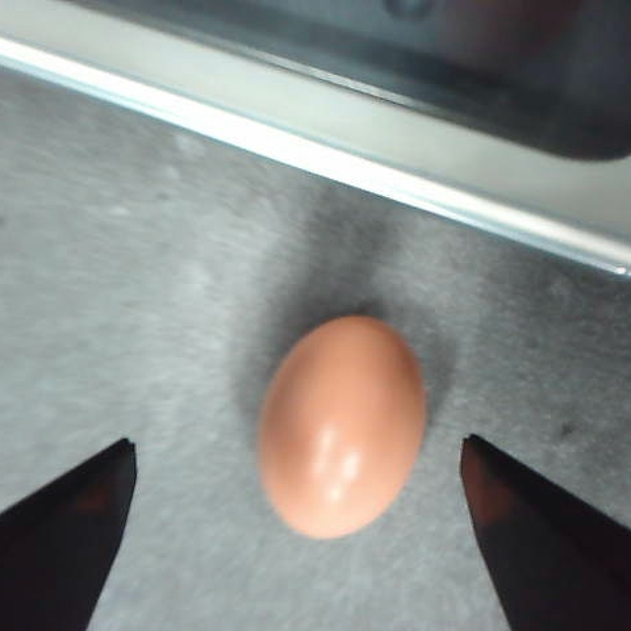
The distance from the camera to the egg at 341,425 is 15 centimetres.
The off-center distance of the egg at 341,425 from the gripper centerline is 1 centimetre to the right.
